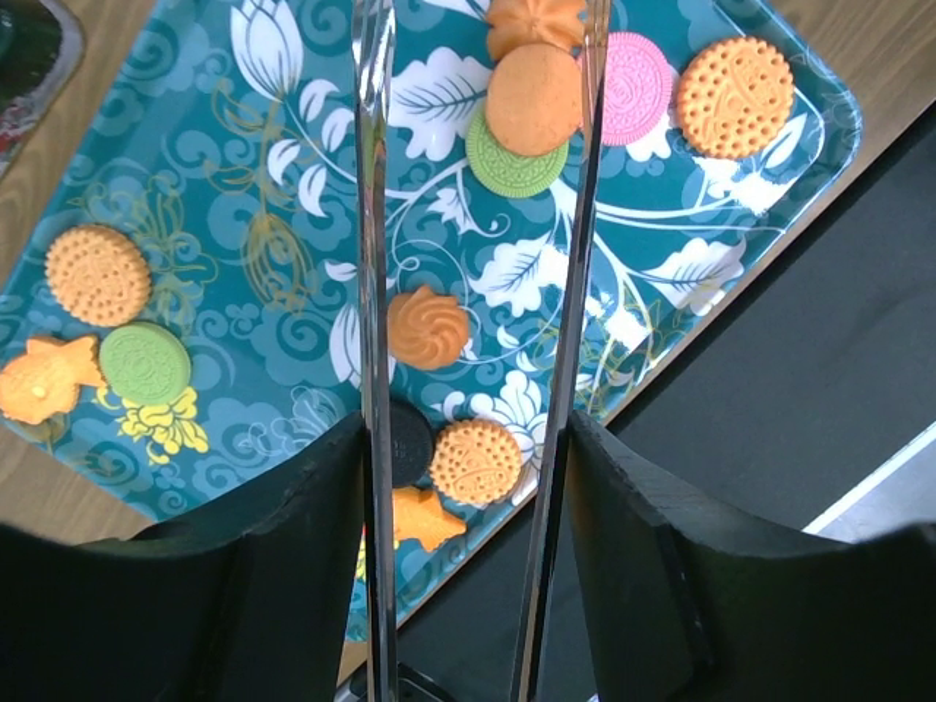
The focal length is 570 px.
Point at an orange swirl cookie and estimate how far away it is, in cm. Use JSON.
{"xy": [429, 326], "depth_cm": 27.1}
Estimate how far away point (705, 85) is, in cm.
23.7
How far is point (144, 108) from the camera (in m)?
0.256
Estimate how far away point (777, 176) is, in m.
0.257
